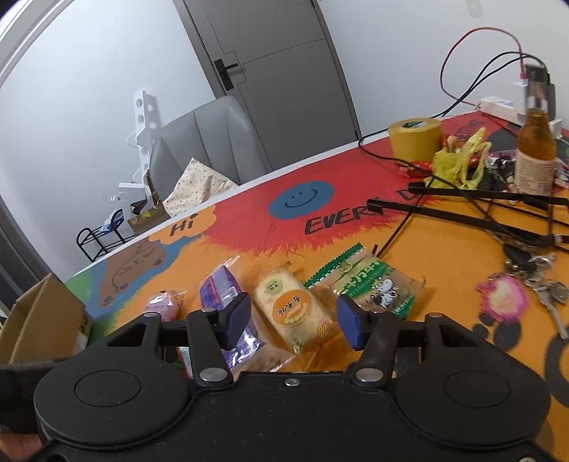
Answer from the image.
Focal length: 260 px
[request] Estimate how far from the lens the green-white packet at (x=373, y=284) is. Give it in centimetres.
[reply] 18.6 cm
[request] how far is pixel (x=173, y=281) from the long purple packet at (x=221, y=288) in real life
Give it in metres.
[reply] 0.130 m
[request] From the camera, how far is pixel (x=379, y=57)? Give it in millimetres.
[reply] 1014 mm
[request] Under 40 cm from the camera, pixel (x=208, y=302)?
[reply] yes
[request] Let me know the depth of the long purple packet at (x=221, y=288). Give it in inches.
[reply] 9.0 in
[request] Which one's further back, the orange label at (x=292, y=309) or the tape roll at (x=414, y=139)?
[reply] the tape roll
